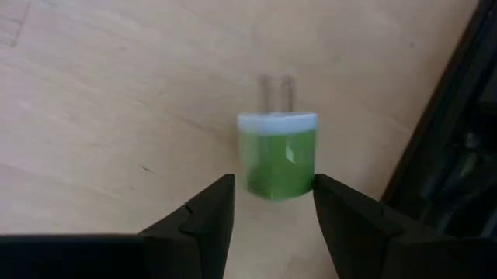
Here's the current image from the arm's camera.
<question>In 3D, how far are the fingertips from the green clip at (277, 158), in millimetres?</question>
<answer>About 13 millimetres from the green clip at (277, 158).</answer>
